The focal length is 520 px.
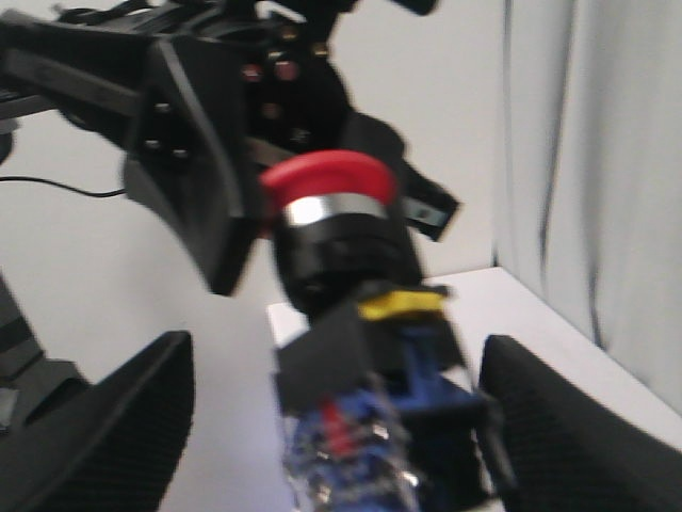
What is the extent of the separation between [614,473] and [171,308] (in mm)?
924

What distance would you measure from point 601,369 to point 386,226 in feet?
2.558

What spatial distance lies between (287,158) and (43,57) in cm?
8.2

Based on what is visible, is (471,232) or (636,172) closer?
(636,172)

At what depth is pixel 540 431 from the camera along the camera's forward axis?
0.291 feet

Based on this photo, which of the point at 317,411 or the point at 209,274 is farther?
the point at 209,274

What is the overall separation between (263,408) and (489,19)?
2.735ft

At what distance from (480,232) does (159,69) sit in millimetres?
957

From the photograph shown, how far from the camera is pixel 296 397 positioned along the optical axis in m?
0.114

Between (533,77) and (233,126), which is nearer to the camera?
(233,126)

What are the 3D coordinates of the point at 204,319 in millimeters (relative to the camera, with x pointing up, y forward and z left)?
(-137, 952, 241)

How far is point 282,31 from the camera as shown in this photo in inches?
7.67

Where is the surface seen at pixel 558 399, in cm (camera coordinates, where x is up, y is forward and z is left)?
(-2.6, 8.7, -3.6)

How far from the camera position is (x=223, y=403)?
1.040m

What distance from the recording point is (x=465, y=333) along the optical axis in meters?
0.892

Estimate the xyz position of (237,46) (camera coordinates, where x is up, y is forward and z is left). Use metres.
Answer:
(0.065, 0.175, 0.033)

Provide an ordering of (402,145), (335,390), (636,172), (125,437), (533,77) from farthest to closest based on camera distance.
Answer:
1. (533,77)
2. (636,172)
3. (402,145)
4. (335,390)
5. (125,437)

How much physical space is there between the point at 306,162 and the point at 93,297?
2.792 ft

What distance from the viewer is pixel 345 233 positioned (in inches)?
5.28

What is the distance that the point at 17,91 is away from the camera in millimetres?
165

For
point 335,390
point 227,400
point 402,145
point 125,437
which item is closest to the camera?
point 125,437

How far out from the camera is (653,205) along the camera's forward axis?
2.170 feet

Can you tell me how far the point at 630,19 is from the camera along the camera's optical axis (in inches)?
24.99
